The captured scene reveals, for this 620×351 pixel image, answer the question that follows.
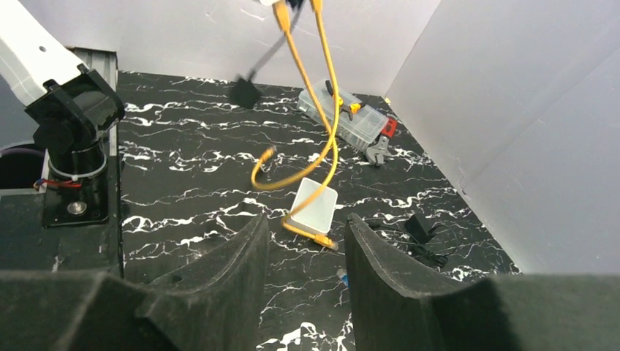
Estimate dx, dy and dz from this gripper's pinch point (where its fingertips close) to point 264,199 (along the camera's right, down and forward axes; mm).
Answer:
(-70, 18, 386)

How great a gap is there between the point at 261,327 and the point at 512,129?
63.2 centimetres

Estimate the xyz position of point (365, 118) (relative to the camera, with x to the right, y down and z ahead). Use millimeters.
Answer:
(133, -146, 763)

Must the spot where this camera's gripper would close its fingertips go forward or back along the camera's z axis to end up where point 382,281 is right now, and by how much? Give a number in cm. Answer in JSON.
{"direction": "back", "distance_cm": 7.0}

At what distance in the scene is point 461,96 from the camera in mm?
769

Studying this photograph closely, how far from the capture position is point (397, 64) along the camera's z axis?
92.8cm

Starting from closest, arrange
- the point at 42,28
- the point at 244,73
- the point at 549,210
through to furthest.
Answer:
the point at 42,28 → the point at 549,210 → the point at 244,73

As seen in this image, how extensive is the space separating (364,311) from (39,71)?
409mm

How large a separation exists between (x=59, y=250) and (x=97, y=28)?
454mm

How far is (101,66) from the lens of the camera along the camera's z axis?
61.6 cm

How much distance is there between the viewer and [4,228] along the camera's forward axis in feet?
1.20

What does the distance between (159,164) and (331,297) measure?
13.37 inches

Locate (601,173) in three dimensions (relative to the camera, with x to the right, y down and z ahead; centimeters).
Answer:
(50.4, -0.9, 54.4)

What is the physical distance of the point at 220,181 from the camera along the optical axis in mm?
528

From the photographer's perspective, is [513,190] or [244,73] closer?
[513,190]

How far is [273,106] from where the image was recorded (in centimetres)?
73.4

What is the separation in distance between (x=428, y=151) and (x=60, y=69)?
77.7cm

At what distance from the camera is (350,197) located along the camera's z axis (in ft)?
2.02

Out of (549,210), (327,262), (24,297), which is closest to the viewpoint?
(24,297)

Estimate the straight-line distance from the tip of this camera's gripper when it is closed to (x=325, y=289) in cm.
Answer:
34.6

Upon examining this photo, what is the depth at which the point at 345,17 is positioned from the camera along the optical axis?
2.508 ft

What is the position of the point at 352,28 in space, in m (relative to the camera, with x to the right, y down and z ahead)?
(0.106, -0.377, 0.793)

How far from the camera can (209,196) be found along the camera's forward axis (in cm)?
50.1

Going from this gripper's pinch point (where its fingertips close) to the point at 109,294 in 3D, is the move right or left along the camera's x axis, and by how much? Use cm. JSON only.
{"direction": "left", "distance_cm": 1.8}

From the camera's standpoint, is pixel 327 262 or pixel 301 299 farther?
pixel 327 262

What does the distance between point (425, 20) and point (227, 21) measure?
1.716ft

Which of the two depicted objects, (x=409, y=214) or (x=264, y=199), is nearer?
(x=264, y=199)
